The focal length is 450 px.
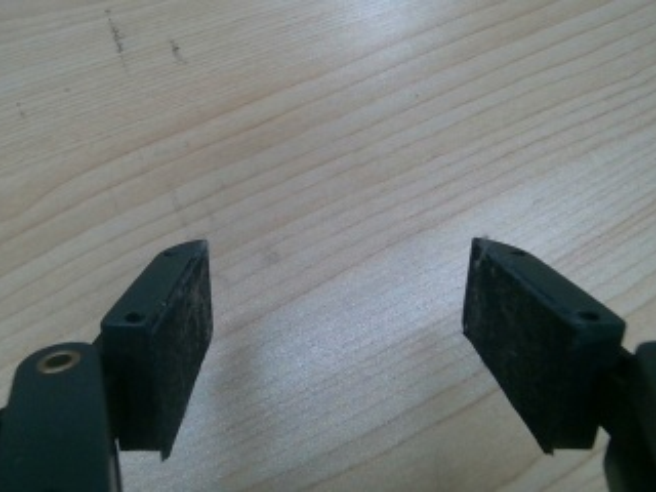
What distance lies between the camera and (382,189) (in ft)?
0.484

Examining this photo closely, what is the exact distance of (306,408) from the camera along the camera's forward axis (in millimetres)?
117

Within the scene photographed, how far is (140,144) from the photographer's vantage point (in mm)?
154

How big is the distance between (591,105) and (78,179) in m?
0.182

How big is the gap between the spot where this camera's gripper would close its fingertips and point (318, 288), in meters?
0.019

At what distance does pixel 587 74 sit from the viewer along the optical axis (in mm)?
171

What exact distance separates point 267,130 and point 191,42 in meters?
0.057

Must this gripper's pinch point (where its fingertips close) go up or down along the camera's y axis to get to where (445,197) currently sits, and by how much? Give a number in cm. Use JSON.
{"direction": "up", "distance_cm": 2.3}

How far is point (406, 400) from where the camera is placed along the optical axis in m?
0.119

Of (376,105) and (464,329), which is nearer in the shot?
(464,329)

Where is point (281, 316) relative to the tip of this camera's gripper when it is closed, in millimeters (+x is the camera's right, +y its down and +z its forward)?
(-14, 13, 14)

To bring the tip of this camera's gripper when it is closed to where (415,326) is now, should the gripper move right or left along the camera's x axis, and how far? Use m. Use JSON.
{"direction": "right", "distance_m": 0.024}

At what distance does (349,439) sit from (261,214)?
7.1cm

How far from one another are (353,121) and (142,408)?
0.399 feet

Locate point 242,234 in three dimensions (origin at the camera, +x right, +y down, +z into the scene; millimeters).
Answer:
(-27, -4, 139)

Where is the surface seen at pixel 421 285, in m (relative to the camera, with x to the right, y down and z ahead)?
(0.027, 0.012, 0.133)

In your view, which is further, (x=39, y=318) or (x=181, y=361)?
(x=39, y=318)

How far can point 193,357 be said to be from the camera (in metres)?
0.086

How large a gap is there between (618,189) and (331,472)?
0.124 metres

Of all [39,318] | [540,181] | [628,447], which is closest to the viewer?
[628,447]

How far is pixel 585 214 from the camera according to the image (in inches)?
5.71

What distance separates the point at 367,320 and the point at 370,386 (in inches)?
0.71

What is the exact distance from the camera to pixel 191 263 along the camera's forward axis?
0.088 metres

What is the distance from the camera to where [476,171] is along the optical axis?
0.152 metres

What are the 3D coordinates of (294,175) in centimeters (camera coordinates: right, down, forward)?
(-1.2, -2.4, 14.9)

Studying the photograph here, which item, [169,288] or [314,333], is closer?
[169,288]

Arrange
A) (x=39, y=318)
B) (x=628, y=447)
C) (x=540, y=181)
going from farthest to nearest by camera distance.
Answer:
(x=540, y=181), (x=39, y=318), (x=628, y=447)
